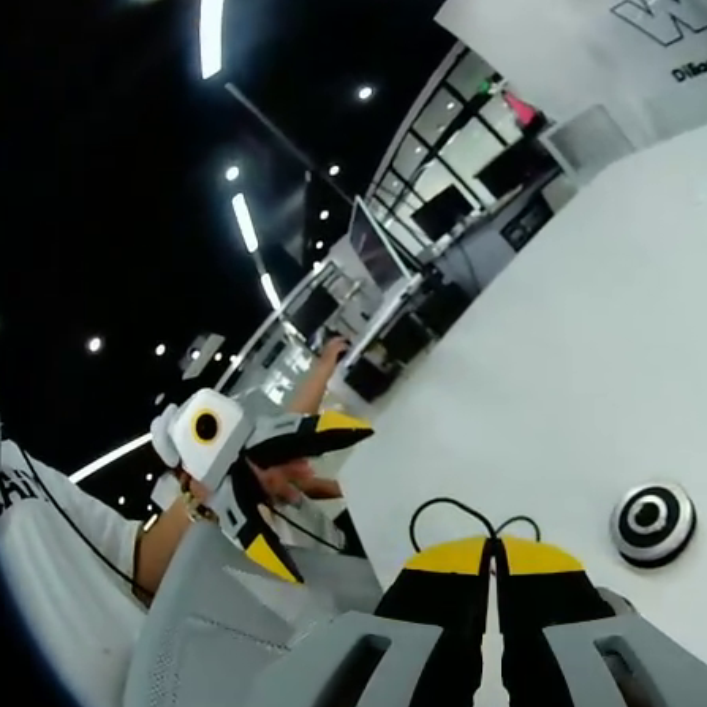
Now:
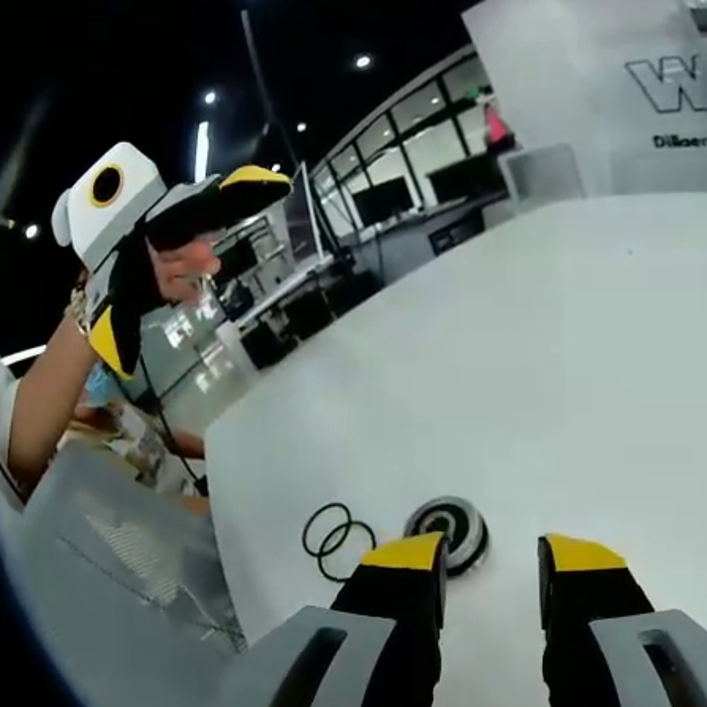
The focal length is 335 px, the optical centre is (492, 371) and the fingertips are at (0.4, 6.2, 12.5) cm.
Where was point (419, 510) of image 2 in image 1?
[622, 500]
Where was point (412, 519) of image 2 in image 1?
[615, 513]
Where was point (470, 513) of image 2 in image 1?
[679, 493]
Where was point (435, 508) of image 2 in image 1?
[641, 494]
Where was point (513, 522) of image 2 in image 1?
out of view
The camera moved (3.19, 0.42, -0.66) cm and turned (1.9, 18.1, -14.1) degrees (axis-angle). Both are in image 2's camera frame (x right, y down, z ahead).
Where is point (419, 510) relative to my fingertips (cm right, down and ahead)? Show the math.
Match in image 1: (622, 500)
Lens distortion: too large to triangulate
Depth by eye ≈ 16.4 cm
Right of the camera ≈ -3.9 cm
Down from the camera ≈ 7.3 cm
From the fingertips = (right, down, depth) − fingertips = (-3.9, 7.3, 16.4) − (0.4, 6.2, 12.5) = (-4.3, 1.1, 3.9) cm
Between the fingers? no
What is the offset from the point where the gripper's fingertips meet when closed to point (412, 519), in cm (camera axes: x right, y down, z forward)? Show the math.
Match in image 1: (615, 513)
Lens distortion: too large to triangulate
Depth by eye ≈ 15.9 cm
Right of the camera ≈ -4.2 cm
Down from the camera ≈ 7.7 cm
From the fingertips = (right, down, depth) − fingertips = (-4.2, 7.7, 15.9) − (0.4, 6.2, 12.5) = (-4.6, 1.5, 3.4) cm
Between the fingers? no
